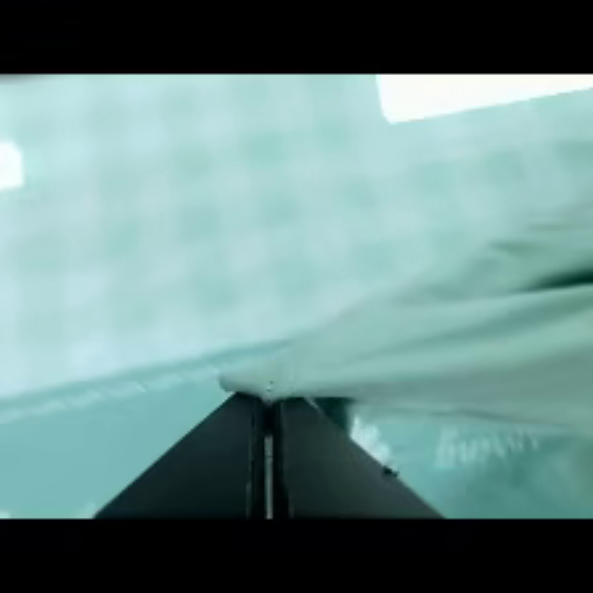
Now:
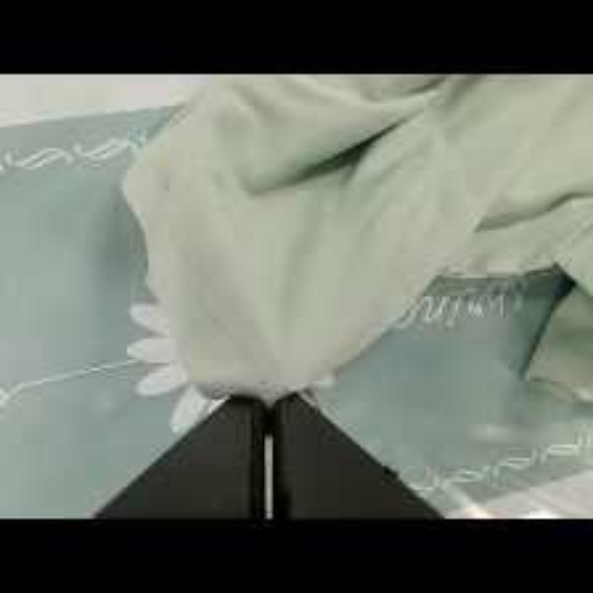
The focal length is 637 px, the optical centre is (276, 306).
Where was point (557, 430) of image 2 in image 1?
out of view
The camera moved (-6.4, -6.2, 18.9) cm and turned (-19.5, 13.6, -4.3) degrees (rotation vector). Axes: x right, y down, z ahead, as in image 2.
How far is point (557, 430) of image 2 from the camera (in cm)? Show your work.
In image 1: out of view, so can't triangulate
Depth ≈ 40.4 cm
